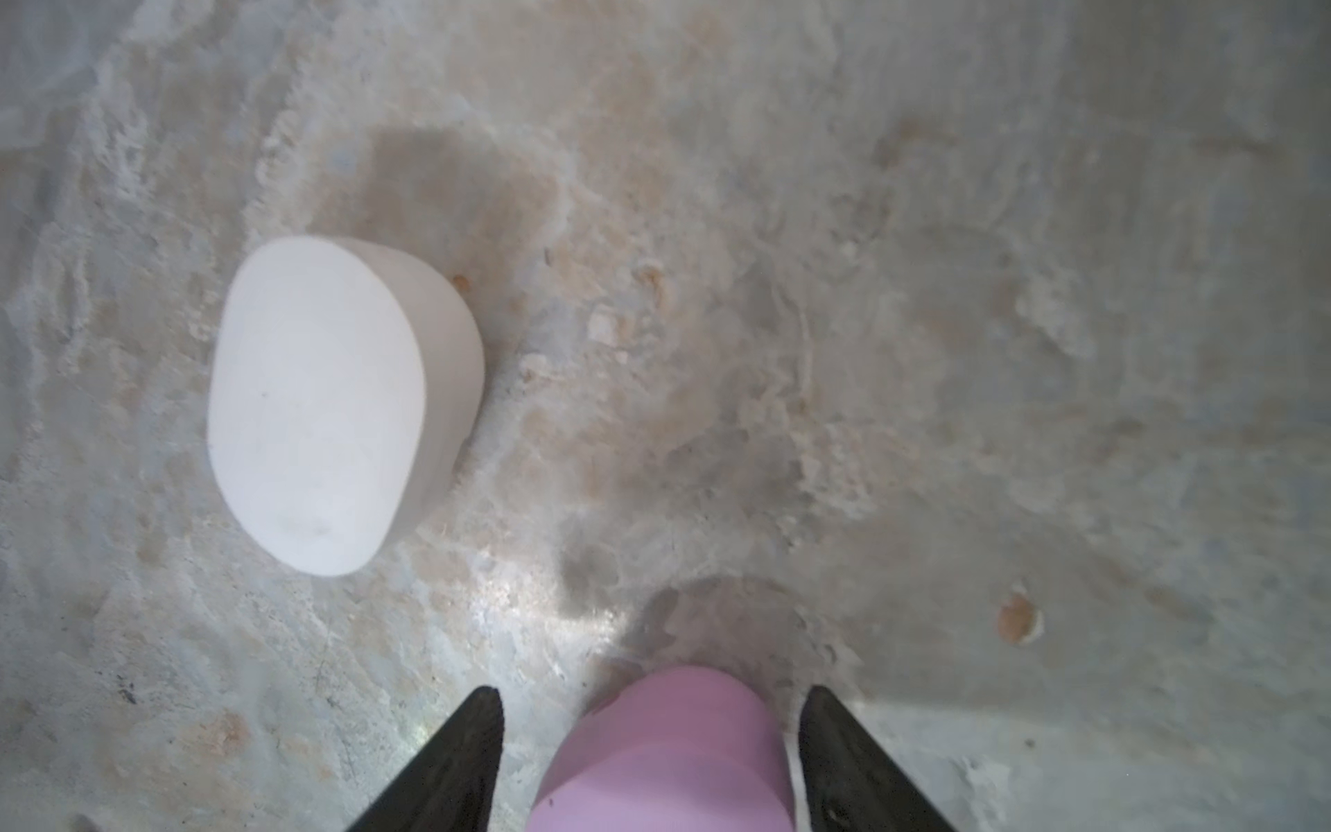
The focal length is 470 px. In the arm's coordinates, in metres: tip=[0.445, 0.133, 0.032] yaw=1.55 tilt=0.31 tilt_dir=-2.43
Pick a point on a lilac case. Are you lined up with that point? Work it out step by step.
Lilac case: at (670, 749)
Going straight down, the gripper lands at: (647, 707)
Offset right in the picture ≈ 0.007 m
Offset up in the picture ≈ 0.003 m
Picture right, in the arm's axes = (cos(yaw), sin(yaw)) = (cos(1.55), sin(1.55)) = (0.021, 1.000)
Picture up, in the arm's axes = (-sin(yaw), cos(yaw)) = (-1.000, 0.021)
Move = offset right * picture right + offset up * picture up = 0.007 * (0.021, 1.000) + 0.003 * (-1.000, 0.021) = (-0.003, 0.007) m
Target = tip + move = (0.445, 0.133) + (-0.003, 0.007) = (0.442, 0.140) m
Length of the move = sqrt((-0.003)^2 + 0.007^2) = 0.008 m
Lined up (within 0.02 m)? 0.008 < 0.02, so yes
